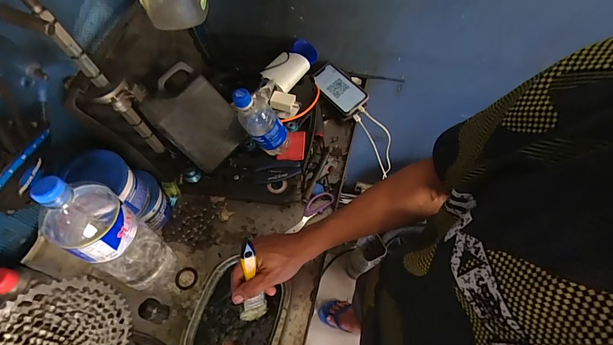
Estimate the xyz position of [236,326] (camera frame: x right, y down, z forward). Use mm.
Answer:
(-119, 262, 555)

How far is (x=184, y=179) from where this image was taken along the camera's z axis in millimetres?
657

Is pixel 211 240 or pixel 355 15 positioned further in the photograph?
pixel 355 15

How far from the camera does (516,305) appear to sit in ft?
0.74

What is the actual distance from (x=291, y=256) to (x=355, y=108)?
0.42m

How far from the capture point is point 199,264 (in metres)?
0.63

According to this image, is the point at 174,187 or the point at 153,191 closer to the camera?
the point at 153,191

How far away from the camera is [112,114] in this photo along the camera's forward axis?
1.787 feet

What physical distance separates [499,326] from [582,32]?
0.76 m

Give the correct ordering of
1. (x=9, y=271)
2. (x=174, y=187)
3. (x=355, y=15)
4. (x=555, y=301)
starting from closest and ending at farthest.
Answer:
(x=555, y=301), (x=9, y=271), (x=174, y=187), (x=355, y=15)

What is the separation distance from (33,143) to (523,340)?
0.55 metres

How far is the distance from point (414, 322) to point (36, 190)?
0.45m

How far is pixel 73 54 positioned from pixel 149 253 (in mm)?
347

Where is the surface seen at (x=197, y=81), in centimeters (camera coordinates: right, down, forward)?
(-20.6, -17.3, 61.7)

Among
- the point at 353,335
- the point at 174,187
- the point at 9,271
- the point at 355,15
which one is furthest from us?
the point at 353,335

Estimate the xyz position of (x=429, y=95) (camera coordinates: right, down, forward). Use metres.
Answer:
(0.322, -0.201, 0.849)

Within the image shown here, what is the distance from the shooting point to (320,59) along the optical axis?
2.719 feet

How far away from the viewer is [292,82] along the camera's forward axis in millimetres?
761

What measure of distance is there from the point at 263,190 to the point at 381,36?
0.46 metres

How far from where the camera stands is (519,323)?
0.23m

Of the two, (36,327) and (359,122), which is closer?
(36,327)

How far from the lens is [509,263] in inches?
9.15

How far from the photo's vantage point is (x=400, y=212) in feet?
1.59
